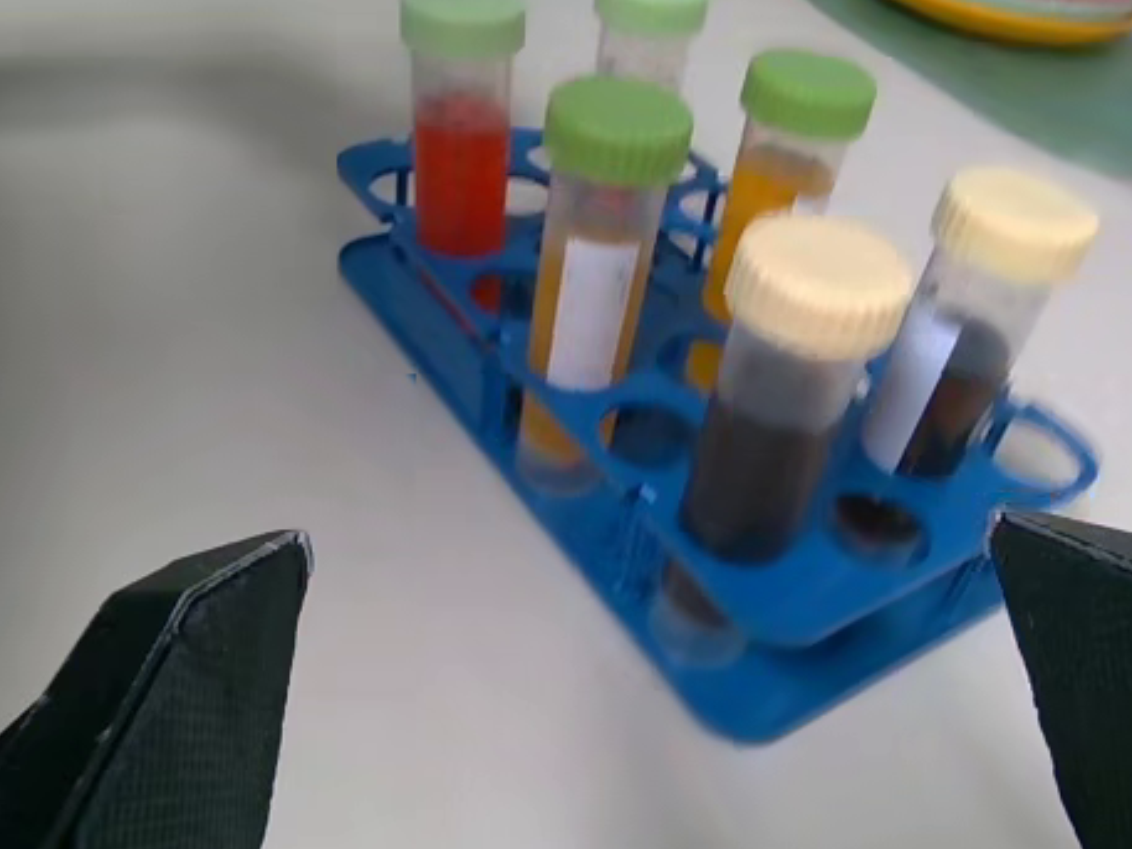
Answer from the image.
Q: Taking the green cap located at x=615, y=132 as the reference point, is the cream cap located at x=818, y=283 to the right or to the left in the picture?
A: right
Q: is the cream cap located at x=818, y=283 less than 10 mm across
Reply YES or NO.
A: NO.
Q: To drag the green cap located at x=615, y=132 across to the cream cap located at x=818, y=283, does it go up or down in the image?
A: down
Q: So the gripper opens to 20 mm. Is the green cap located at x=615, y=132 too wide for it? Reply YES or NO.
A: YES.
